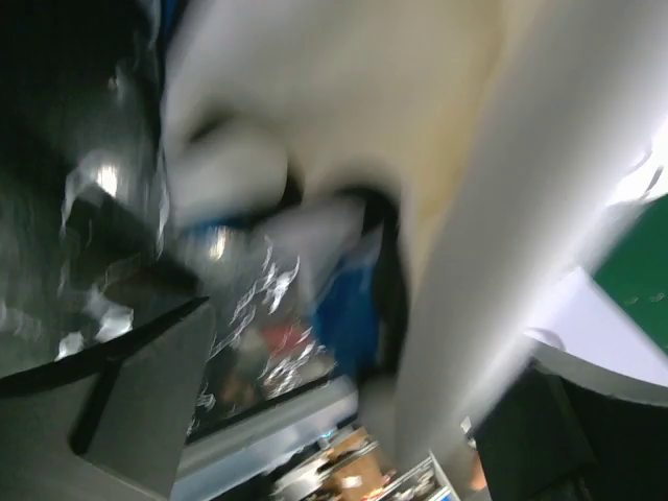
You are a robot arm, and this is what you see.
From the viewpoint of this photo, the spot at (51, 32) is 64 millimetres away.
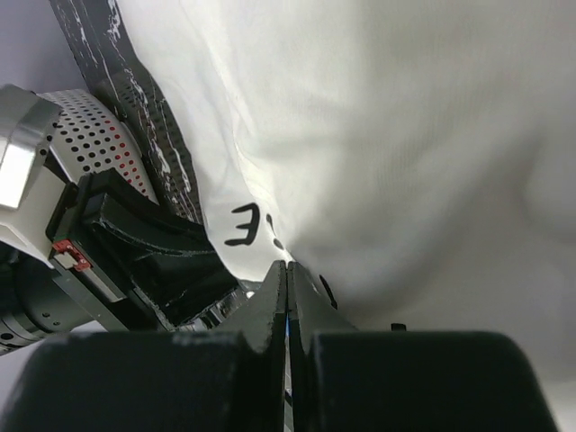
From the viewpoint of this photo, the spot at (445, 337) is 34 millimetres away.
